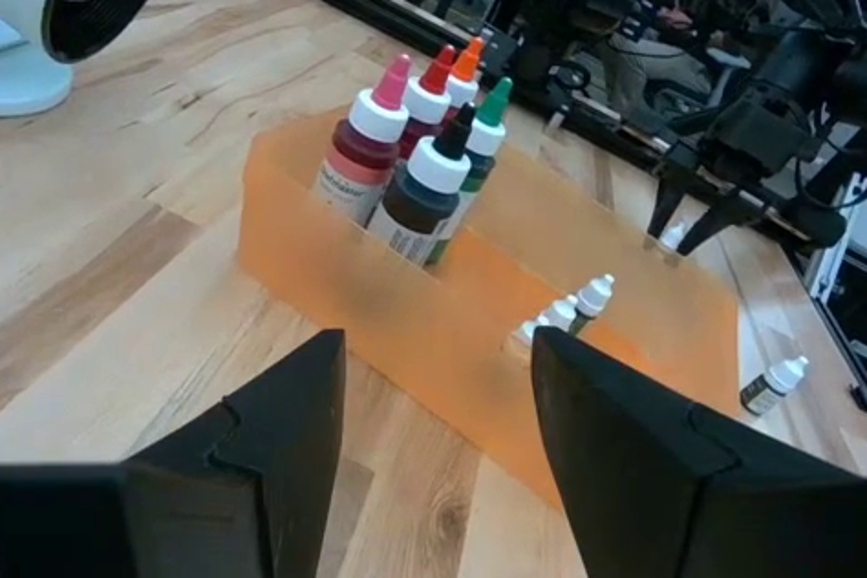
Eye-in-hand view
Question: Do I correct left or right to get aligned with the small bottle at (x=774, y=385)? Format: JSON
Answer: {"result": "right"}

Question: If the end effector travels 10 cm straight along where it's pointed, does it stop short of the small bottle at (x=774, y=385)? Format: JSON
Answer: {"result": true}

